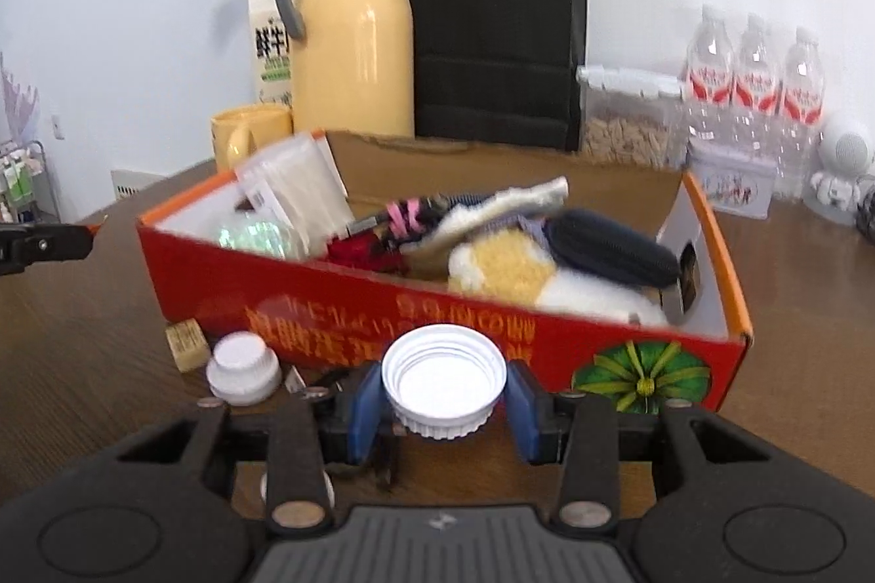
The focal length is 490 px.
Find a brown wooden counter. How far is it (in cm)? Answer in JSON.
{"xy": [837, 341], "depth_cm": 26.7}
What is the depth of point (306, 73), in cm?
47.6
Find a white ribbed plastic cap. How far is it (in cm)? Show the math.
Pixel: (444, 380)
Endpoints: (431, 324), (461, 436)
Apparent size = √((461 − 431)² + (436 − 324)²) = 116 px
Physical size ≈ 3.6 cm
Depth = focal length × physical size ÷ apparent size = 490 × 3.6 ÷ 116 = 15.2 cm
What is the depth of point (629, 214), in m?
0.38
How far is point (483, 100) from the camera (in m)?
0.57
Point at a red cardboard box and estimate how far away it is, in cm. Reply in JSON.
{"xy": [418, 308], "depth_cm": 20.4}
